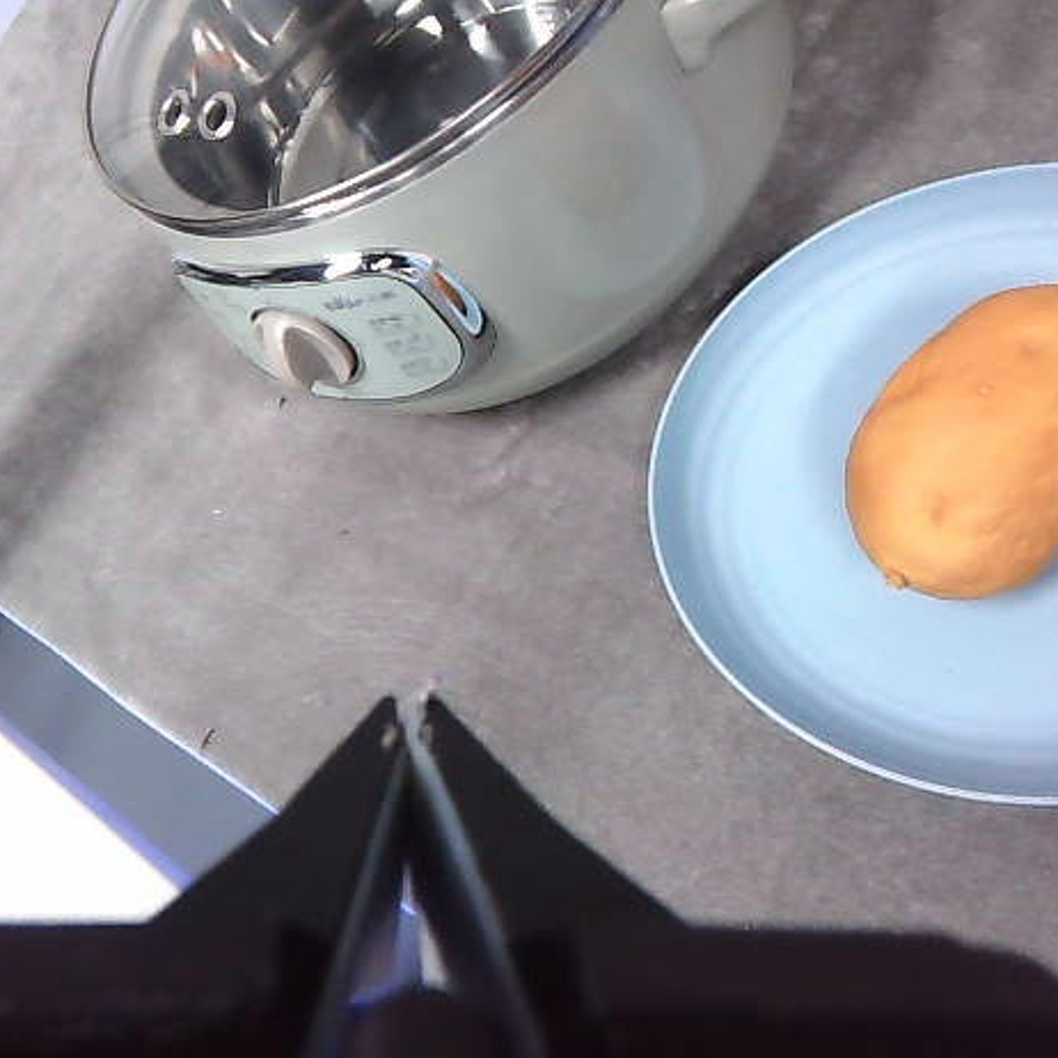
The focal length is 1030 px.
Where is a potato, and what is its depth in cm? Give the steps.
Location: (990, 445)
Opposite edges: (985, 298), (985, 594)
Size in pixels = 594 - 298 = 296 px
Real size ≈ 8.0 cm
Distance from the camera = focal length · real size / size in pixels = 1030 · 8.0 / 296 = 27.8 cm
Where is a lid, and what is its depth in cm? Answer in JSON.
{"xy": [257, 101], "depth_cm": 44.5}
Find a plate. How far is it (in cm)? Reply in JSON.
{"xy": [990, 699], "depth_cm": 28.7}
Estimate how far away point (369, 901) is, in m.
0.094
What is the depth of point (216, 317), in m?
0.381
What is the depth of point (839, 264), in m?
0.351
